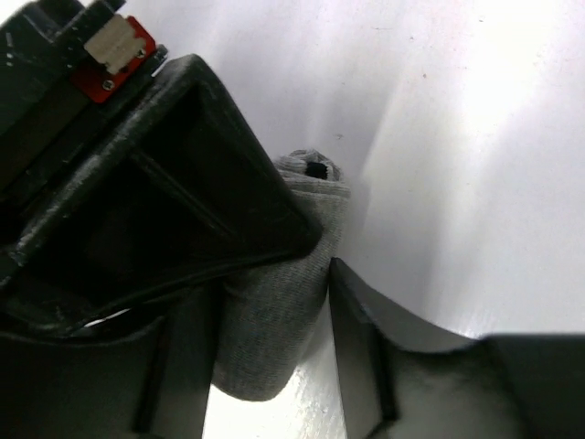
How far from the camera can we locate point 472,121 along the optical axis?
0.148m

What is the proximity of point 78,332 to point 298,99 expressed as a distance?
0.454 feet

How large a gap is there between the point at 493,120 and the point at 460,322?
8.3 centimetres

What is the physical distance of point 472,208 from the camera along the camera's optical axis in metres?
0.145

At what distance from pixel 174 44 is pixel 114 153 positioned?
0.518 feet

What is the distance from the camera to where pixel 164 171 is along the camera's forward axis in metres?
0.084

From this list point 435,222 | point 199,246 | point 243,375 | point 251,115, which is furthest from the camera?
point 251,115

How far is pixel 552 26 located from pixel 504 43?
1.8 centimetres

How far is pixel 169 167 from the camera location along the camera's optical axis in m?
0.085

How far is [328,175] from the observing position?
0.135 meters

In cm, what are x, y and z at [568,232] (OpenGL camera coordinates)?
(10.5, -0.4, -13.4)

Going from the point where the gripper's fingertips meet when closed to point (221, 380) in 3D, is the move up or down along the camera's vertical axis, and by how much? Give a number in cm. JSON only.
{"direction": "down", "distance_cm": 4.0}

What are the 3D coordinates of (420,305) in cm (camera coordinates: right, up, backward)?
(5.4, -3.5, -14.7)

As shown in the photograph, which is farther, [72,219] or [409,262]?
[409,262]

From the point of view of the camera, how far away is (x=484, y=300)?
140mm

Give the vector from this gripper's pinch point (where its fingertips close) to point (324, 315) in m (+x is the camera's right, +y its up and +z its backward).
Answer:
(0.021, -0.024, -0.010)

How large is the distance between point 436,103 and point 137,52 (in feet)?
0.415

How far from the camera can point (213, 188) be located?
9.6 centimetres

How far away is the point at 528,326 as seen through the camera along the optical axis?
0.135 meters

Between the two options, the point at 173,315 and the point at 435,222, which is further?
the point at 435,222

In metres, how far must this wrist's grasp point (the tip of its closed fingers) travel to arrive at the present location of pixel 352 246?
0.035

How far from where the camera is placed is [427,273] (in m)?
0.148

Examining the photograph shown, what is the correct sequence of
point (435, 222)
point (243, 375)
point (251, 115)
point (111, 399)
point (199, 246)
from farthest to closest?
point (251, 115) → point (435, 222) → point (243, 375) → point (199, 246) → point (111, 399)

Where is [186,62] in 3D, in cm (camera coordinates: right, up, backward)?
(-2.2, 3.3, -7.4)

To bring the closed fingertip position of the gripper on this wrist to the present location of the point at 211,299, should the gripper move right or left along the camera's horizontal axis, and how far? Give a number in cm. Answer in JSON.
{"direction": "left", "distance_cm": 2.1}

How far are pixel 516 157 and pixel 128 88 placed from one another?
0.141 m

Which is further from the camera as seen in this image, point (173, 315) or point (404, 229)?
point (404, 229)
